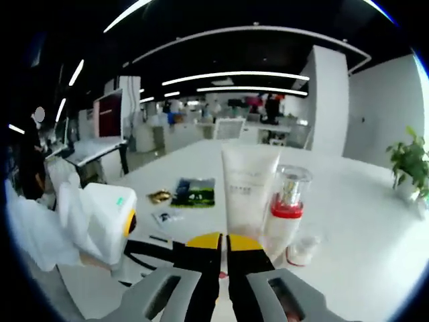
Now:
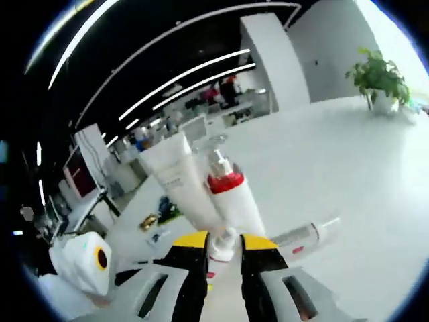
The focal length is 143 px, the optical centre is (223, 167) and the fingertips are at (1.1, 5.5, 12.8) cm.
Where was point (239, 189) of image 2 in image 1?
[295, 222]
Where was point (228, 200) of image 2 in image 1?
[281, 226]
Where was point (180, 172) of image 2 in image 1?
[254, 184]
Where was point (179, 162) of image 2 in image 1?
[259, 175]
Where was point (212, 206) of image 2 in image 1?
[262, 224]
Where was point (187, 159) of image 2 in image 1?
[268, 177]
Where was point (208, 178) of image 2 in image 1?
[275, 200]
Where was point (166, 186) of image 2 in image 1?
[233, 189]
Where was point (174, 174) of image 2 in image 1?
[247, 182]
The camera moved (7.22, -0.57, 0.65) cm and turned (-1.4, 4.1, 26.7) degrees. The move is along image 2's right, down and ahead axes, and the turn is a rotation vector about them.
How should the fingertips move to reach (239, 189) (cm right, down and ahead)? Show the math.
Match in image 1: (295, 222)
Lens distortion: too large to triangulate
Depth by eye ~ 14.3 cm
Right of the camera = (x - centre x) * depth / focal length = (239 - 223) * 14.3 / 143 = 1.6 cm
Down from the camera = (y - centre y) * depth / focal length = (189 - 167) * 14.3 / 143 = 2.2 cm
From the fingertips = (right, down, depth) - fingertips = (1.6, 2.2, 14.3) - (1.1, 5.5, 12.8) = (0.5, -3.3, 1.5) cm
Between the fingers? no
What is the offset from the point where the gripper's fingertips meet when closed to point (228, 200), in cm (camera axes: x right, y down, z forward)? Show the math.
Match in image 1: (281, 226)
Lens distortion: too large to triangulate
Depth by eye ~ 14.6 cm
Right of the camera = (x - centre x) * depth / focal length = (228 - 223) * 14.6 / 143 = 0.5 cm
Down from the camera = (y - centre y) * depth / focal length = (200 - 167) * 14.6 / 143 = 3.4 cm
From the fingertips = (right, down, depth) - fingertips = (0.5, 3.4, 14.6) - (1.1, 5.5, 12.8) = (-0.6, -2.1, 1.8) cm
Between the fingers? no
